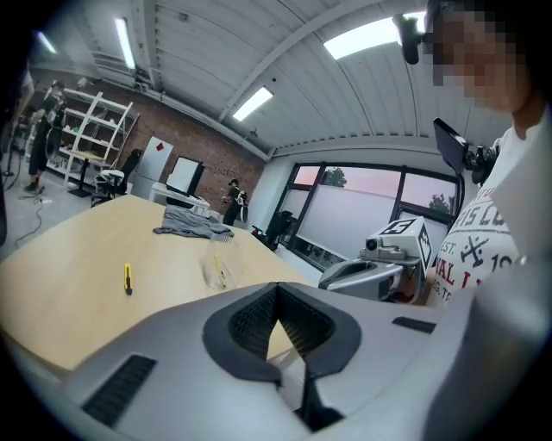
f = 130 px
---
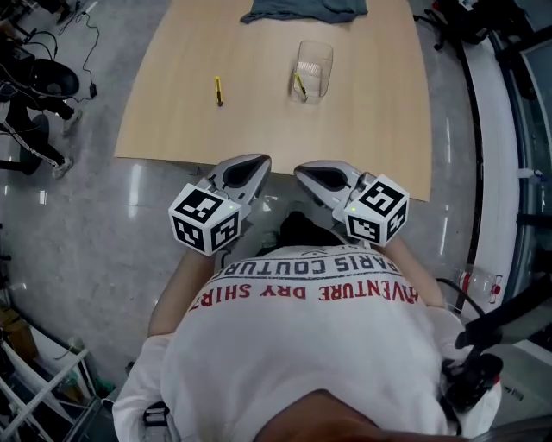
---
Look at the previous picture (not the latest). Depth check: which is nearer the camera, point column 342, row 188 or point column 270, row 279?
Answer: point column 270, row 279
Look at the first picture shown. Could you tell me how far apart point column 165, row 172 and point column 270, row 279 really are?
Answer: approx. 382 centimeters
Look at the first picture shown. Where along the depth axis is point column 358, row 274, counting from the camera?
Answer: approx. 13 centimeters
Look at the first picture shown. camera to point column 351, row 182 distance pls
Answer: approx. 237 centimeters
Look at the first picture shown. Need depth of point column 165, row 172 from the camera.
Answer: approx. 262 centimeters
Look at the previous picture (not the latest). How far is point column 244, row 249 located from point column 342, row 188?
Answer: approx. 244 centimeters
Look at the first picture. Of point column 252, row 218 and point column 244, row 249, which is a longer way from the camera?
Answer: point column 252, row 218
